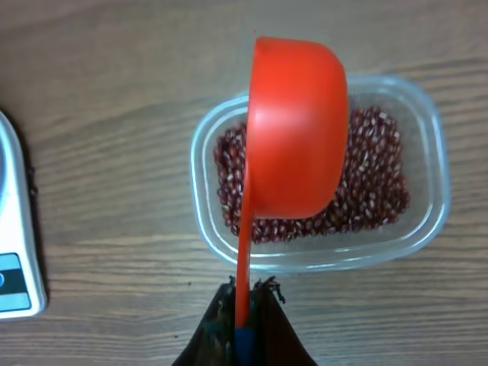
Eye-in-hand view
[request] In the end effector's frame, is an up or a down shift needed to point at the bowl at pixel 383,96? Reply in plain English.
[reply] You'd move up.
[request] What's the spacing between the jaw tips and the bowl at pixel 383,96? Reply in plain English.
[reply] Estimated at 16.9cm.
